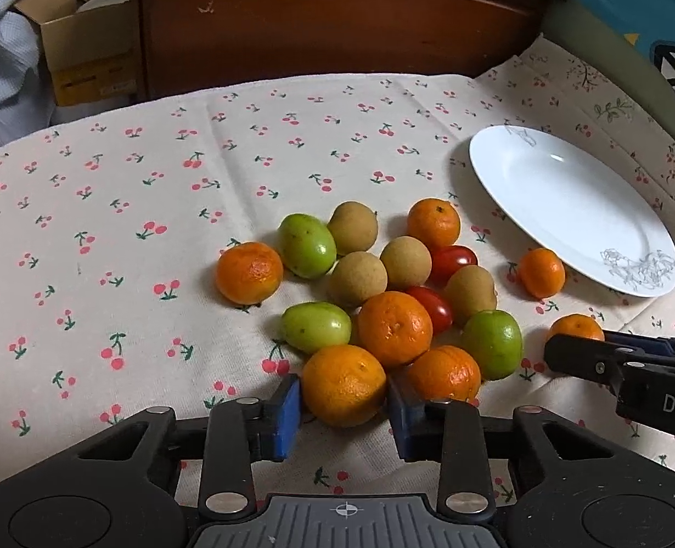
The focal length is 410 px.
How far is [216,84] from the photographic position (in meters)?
0.377

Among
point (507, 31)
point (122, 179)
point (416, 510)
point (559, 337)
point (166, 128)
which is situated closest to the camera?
point (416, 510)

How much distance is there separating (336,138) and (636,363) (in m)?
0.251

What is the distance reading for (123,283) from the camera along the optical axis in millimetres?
192

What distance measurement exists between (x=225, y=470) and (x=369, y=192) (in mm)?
219

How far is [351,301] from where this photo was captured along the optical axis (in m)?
0.191

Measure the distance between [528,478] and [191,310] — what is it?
16.3 centimetres

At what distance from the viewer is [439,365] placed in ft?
0.508

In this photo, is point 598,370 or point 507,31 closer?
point 598,370

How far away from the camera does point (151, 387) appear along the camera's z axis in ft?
0.528

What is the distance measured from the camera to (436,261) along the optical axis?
215mm

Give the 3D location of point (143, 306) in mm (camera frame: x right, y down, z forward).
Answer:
(-95, 16, 186)

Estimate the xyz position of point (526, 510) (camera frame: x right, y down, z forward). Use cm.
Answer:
(3.1, 3.9, 5.4)

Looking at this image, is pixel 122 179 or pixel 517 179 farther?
pixel 517 179

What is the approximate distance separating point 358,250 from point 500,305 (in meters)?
0.087

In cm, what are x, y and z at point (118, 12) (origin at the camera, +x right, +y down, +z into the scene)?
(-26.5, -31.5, 36.8)

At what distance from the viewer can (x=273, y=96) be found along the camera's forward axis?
1.070ft

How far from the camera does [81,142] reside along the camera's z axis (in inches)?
10.18

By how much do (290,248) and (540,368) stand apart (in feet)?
0.474

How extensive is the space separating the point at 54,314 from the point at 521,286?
0.863 feet

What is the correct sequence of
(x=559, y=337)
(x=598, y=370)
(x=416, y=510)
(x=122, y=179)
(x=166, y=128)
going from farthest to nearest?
(x=166, y=128) → (x=122, y=179) → (x=559, y=337) → (x=598, y=370) → (x=416, y=510)

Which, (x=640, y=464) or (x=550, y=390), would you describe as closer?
(x=640, y=464)

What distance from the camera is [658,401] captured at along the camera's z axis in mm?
100
